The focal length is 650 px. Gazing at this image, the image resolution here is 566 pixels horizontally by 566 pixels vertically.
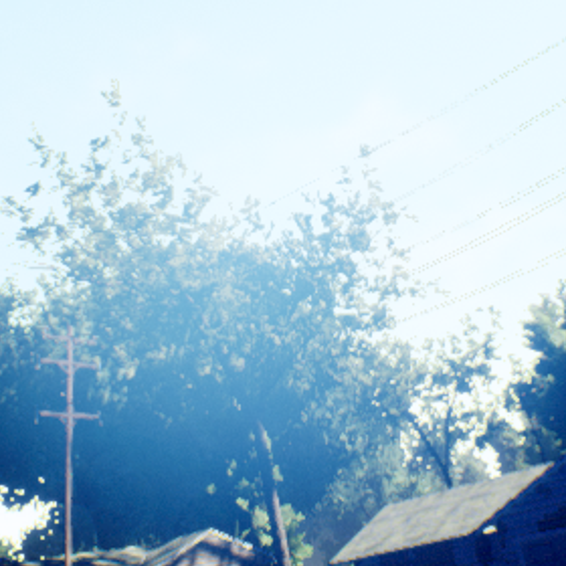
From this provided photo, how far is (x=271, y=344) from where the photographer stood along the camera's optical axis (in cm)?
3939

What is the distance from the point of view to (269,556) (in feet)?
156

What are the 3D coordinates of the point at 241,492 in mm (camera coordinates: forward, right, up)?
(62157, -3521, -18090)

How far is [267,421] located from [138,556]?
90.1 feet

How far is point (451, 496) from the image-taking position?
35.3m

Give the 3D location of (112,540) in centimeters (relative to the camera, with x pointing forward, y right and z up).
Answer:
(7338, -1751, -2588)

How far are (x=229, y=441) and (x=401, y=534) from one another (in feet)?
113

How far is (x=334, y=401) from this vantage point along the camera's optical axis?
7066cm

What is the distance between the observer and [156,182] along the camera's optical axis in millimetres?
32408

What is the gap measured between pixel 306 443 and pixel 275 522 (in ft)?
139

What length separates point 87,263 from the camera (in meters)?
36.6

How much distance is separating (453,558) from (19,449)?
149 feet

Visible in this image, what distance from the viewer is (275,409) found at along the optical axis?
6904 cm

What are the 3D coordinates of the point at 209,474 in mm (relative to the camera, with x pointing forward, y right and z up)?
(64711, -6710, -17184)

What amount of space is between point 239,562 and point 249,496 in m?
17.5

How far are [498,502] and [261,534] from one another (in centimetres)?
3326

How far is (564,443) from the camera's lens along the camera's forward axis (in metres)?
64.5

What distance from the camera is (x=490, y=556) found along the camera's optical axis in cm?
2986
